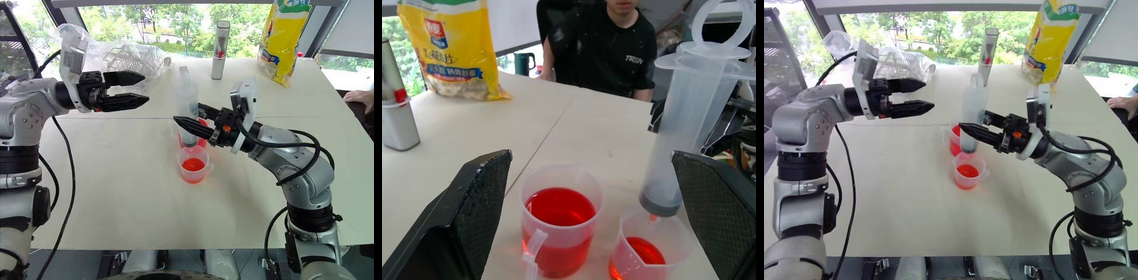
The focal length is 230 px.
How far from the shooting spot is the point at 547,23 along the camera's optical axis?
3.676 feet

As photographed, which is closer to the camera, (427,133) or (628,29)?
(427,133)

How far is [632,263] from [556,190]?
0.119 metres

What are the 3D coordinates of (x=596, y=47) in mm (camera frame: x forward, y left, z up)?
(987, -120, 410)

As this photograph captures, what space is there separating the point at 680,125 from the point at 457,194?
145 mm

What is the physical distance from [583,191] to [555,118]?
32.6cm

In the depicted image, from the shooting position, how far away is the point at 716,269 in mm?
69

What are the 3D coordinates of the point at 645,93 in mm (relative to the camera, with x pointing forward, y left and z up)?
(1129, -376, 235)

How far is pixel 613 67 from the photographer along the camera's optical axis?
1.024m

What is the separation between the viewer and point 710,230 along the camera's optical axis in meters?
0.075

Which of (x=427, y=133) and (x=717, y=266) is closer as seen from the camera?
(x=717, y=266)

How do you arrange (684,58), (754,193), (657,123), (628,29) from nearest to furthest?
1. (754,193)
2. (684,58)
3. (657,123)
4. (628,29)

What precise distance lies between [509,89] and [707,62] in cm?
62.2

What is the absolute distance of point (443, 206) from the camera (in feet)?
0.197

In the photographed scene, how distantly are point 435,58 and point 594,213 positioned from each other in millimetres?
510

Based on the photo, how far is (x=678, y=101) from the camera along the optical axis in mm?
154

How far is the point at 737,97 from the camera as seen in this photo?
166mm

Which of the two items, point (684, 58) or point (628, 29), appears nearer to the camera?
point (684, 58)

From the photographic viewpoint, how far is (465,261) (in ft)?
0.202

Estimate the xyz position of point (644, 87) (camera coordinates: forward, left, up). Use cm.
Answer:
(111.1, -36.4, 26.3)

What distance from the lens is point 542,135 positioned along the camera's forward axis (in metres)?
0.514

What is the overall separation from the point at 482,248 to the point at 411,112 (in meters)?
0.436

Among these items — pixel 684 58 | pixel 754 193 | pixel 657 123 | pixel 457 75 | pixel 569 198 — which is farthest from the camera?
pixel 457 75
